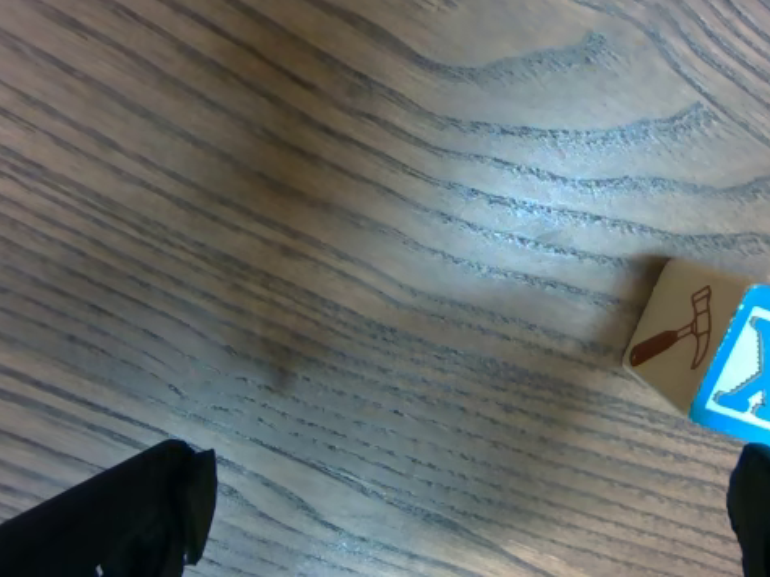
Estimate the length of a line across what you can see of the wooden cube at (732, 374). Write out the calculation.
Physical size ≈ 3.1 cm
Opposite edges: (712, 426), (768, 285)
Apparent size = sqrt((768 - 712)^2 + (426 - 285)^2) = 152 px
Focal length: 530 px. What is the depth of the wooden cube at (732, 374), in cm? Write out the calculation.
Depth = focal length * physical size / apparent size = 530 * 3.1 / 152 = 10.8 cm
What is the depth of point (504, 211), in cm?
12.4
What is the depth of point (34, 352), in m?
0.12
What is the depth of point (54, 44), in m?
0.10
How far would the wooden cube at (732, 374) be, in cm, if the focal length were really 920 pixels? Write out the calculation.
Depth = focal length * physical size / apparent size = 920 * 3.1 / 152 = 18.8 cm
